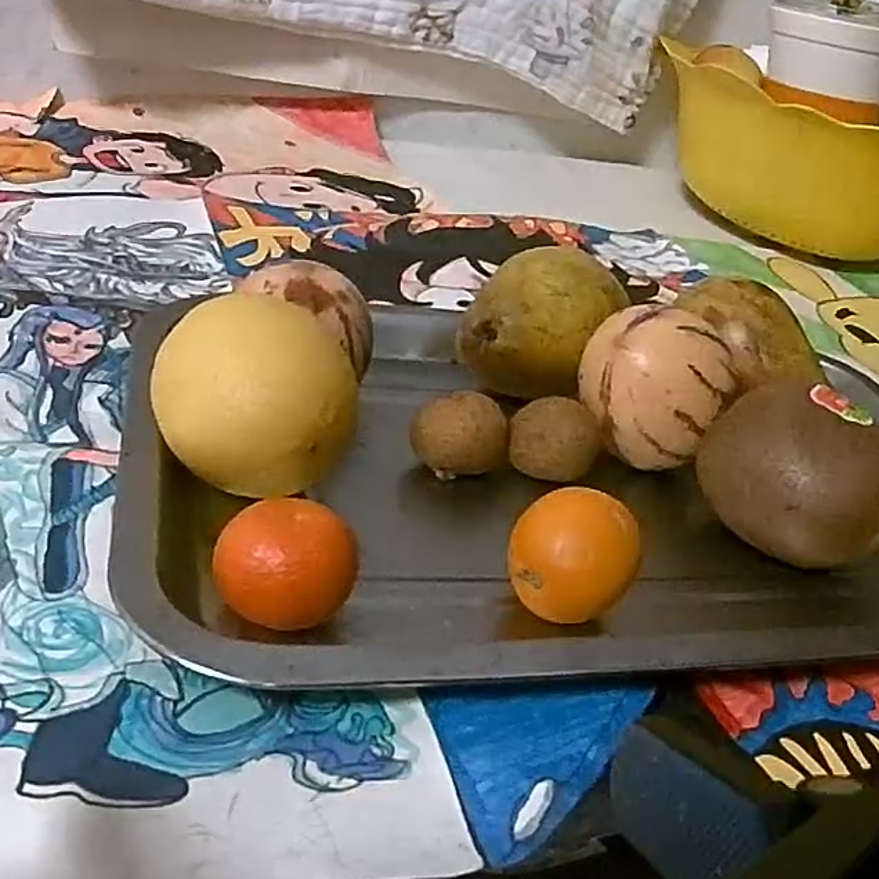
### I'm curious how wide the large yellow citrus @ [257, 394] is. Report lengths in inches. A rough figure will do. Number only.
2

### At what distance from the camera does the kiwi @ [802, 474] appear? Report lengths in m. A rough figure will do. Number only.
0.27

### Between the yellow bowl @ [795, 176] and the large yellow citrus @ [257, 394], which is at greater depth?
yellow bowl

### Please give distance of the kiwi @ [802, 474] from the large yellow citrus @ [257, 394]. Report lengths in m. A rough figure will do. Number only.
0.16

